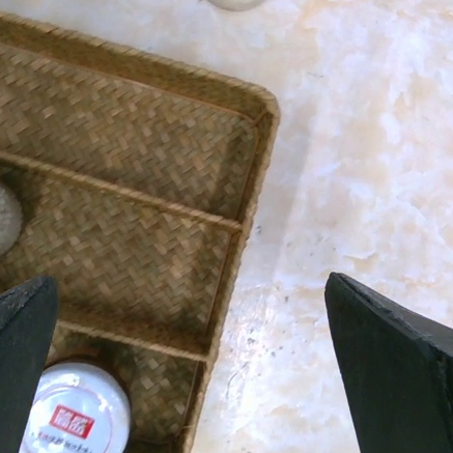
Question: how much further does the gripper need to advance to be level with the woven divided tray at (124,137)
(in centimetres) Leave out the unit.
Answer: 18.1

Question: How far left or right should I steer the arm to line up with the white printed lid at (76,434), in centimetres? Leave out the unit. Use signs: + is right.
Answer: -6.1

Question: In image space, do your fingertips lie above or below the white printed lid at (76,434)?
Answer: above

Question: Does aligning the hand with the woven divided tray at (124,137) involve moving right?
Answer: no

